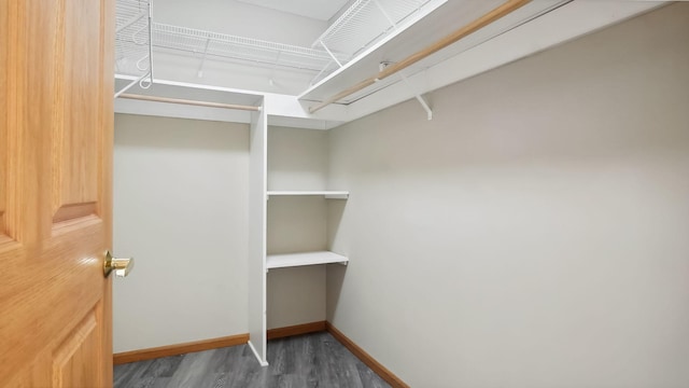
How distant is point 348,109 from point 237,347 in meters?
2.08

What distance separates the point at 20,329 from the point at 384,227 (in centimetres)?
200

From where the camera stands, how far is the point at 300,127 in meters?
3.10

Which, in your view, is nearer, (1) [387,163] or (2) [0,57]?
(2) [0,57]

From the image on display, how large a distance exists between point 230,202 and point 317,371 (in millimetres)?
1429

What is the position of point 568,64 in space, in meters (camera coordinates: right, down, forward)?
(0.81, -0.47, 1.28)

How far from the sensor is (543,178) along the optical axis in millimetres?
1368

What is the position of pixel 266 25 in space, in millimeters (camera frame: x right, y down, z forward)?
(-646, -1395, 2943)

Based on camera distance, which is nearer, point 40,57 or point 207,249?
point 40,57

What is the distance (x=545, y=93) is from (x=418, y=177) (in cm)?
83

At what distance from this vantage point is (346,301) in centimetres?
288

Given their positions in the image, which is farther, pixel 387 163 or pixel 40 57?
pixel 387 163

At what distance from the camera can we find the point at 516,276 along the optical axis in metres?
1.48

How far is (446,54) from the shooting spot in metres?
1.73

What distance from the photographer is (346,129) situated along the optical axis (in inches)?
114

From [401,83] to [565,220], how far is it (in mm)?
1198

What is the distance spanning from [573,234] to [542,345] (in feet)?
1.50

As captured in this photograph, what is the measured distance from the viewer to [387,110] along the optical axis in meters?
2.34

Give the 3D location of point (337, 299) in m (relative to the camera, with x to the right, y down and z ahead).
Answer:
(-0.06, 0.89, 3.03)

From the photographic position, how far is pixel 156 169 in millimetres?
2635

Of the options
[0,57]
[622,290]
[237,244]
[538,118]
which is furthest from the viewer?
[237,244]

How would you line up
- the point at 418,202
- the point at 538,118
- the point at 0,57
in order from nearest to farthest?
the point at 0,57, the point at 538,118, the point at 418,202

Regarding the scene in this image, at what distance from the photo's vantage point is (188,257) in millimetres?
2750
